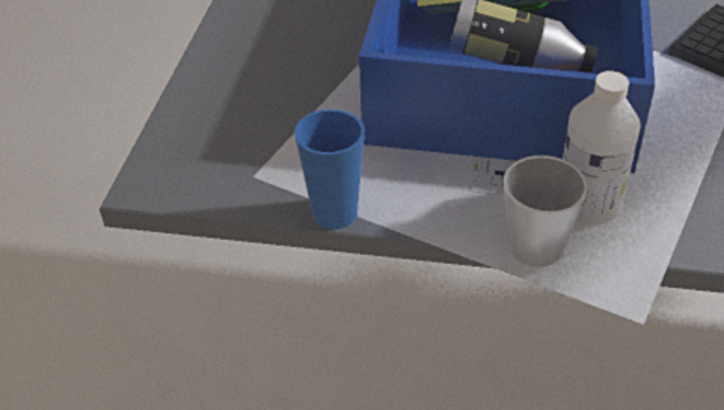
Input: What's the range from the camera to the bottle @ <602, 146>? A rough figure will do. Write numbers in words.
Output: Eighty-seven centimetres
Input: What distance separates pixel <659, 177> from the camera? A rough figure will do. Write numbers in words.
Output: Ninety-nine centimetres
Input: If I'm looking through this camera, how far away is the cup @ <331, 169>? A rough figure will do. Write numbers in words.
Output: Eighty-eight centimetres
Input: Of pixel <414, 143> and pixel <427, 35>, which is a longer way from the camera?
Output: Pixel <427, 35>
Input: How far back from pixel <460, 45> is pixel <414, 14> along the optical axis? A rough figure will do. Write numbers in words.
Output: Twenty-three centimetres
